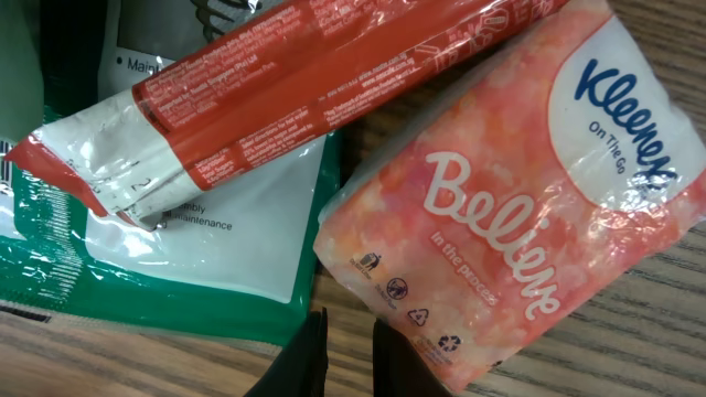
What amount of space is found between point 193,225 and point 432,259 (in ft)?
0.210

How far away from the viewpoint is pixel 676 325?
4.12 inches

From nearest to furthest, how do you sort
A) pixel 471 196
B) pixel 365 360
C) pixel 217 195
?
1. pixel 471 196
2. pixel 217 195
3. pixel 365 360

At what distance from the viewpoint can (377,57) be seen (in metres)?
0.076

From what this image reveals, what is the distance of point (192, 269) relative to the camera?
10.4 centimetres

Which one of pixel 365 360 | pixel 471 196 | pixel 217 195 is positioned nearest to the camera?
pixel 471 196

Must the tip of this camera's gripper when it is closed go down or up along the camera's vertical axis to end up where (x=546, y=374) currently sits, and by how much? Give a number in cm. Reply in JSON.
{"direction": "down", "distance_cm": 2.1}

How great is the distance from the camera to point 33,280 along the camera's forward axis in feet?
0.338

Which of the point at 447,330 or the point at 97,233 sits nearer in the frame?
the point at 447,330

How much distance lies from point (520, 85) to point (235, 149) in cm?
6.0

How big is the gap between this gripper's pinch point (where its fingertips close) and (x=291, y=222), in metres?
0.032

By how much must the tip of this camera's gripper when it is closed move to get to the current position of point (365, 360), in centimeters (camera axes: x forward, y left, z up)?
(2.0, -0.5, -1.7)

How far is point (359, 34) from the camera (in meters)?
0.074

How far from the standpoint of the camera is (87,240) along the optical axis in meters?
0.101

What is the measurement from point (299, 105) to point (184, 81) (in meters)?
0.024

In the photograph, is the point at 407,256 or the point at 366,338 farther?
the point at 366,338

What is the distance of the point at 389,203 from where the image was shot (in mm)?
74

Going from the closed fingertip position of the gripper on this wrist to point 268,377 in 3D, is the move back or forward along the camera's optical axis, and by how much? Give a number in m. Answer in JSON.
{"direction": "back", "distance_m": 0.034}

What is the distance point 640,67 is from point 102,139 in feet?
0.355

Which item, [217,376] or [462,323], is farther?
[217,376]

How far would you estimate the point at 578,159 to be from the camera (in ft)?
0.229

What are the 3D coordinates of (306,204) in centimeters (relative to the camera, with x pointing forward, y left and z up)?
(9.6, 1.2, -0.2)

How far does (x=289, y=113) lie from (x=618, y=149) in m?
0.067

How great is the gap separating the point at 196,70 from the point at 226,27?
18 mm

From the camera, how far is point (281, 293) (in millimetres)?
106

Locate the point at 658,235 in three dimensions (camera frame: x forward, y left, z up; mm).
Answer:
(72, -62, -8)

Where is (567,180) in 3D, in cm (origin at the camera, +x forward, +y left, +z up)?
(7.0, -4.3, 0.3)
